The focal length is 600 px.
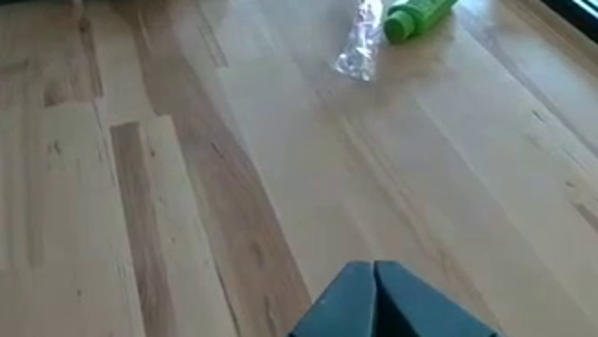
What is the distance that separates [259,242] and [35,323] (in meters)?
0.127

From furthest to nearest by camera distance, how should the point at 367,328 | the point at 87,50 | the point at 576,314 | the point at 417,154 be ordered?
the point at 87,50
the point at 417,154
the point at 576,314
the point at 367,328

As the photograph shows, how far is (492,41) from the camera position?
512mm

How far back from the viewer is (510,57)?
0.492 m

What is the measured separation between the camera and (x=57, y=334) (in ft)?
1.023

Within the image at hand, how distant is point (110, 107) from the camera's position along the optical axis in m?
0.453

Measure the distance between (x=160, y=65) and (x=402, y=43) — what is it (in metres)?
0.204

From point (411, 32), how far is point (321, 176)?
0.182 meters

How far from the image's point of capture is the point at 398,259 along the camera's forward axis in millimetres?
342

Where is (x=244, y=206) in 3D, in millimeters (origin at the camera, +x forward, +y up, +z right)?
(376, -24, -33)

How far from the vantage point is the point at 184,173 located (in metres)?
0.398

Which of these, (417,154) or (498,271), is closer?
(498,271)

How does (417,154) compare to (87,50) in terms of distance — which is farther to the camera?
(87,50)

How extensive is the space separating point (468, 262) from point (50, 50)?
38.6 centimetres

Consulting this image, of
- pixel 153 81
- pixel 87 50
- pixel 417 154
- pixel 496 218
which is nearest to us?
pixel 496 218

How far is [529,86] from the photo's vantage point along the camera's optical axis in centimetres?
46.1

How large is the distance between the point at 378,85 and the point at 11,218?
0.275 m

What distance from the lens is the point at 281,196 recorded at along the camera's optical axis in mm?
380

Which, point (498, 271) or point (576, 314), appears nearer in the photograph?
point (576, 314)

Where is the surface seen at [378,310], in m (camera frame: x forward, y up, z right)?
(0.085, -0.021, 0.012)

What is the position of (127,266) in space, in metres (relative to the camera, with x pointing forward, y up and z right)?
(0.343, -0.056, -0.097)

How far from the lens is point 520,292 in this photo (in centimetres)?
32.2

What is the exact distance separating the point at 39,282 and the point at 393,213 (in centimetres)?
20.9
